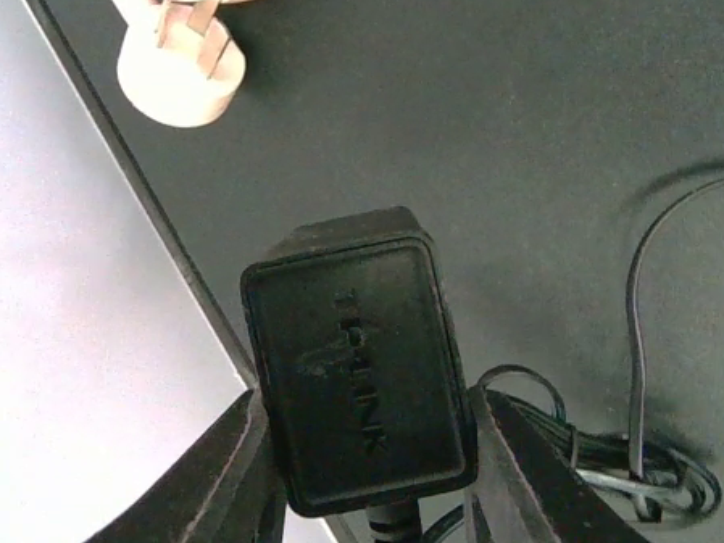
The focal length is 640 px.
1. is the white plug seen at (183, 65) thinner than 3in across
Yes.
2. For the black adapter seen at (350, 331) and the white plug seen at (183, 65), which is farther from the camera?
The white plug is further.
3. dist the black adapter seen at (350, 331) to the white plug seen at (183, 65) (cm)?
Roughly 13.7cm in a straight line.
